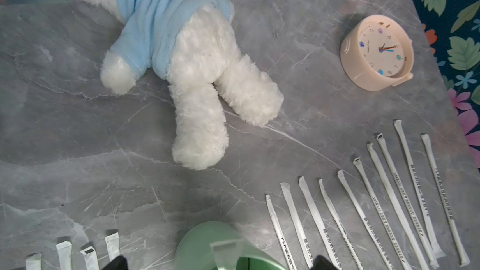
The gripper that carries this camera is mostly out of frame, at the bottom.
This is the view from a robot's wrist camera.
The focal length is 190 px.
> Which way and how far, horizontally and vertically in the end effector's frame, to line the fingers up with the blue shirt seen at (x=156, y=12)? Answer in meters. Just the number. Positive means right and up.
[-0.070, 0.128]
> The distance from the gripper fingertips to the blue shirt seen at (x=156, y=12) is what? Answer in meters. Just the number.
0.232
